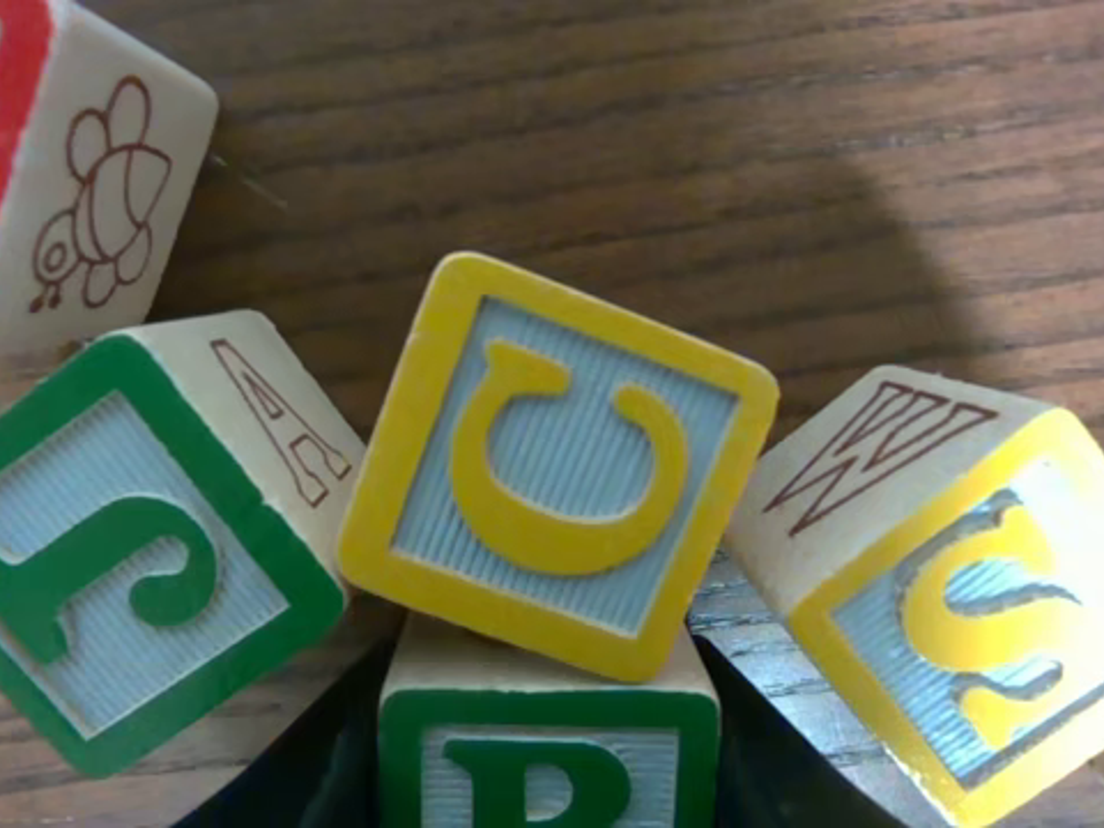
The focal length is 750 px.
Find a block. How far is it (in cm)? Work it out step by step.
Pixel: (109, 541)
Opposite edges: (35, 391), (256, 676)
Size in the image = sqrt((256 - 35)^2 + (676 - 391)^2) = 361 px
Actual size ≈ 2.9 cm
Distance from the camera = focal length * actual size / size in the image = 750 * 2.9 / 361 = 6.0 cm
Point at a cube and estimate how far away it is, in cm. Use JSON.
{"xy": [948, 541], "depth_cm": 6.3}
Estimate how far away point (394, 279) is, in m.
0.09
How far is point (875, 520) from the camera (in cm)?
6.5
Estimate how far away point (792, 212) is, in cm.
8.7
